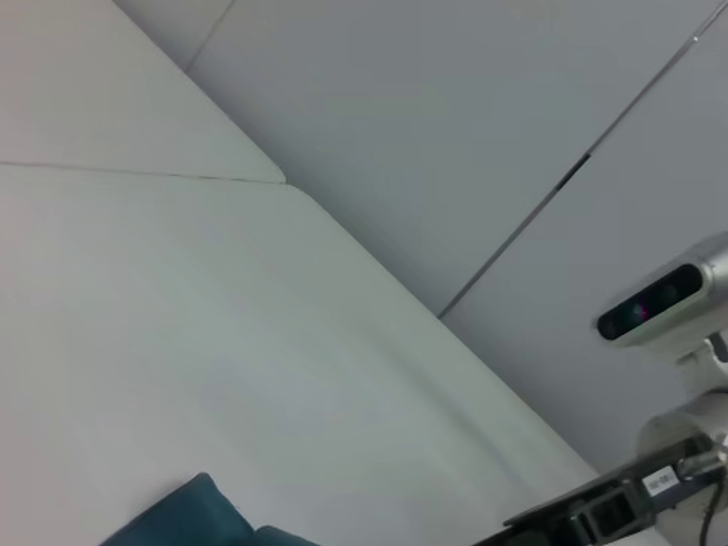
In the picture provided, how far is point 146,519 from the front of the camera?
0.383 meters

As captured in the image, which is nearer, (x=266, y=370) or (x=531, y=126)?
(x=266, y=370)

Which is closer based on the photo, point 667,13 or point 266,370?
point 266,370

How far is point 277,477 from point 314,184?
1.727 feet

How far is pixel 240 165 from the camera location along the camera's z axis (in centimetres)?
86.5

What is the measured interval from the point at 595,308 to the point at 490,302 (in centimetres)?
9.8

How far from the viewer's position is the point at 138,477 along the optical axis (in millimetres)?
407

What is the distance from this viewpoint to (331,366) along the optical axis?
0.641 meters

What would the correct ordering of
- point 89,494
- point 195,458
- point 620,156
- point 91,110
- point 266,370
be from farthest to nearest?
1. point 620,156
2. point 91,110
3. point 266,370
4. point 195,458
5. point 89,494

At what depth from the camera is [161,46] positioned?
1.031 meters

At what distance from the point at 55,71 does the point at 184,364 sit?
34.5cm

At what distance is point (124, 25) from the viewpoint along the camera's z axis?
982 mm

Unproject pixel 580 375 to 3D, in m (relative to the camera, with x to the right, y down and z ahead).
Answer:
(0.201, 0.096, 0.882)

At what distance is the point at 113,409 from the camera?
43.5 centimetres

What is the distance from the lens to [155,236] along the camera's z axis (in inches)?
24.35

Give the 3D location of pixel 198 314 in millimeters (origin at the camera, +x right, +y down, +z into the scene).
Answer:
(-103, 26, 572)

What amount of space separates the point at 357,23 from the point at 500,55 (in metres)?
0.151

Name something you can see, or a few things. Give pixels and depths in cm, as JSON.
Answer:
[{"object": "white bench", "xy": [66, 337], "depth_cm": 45.6}]
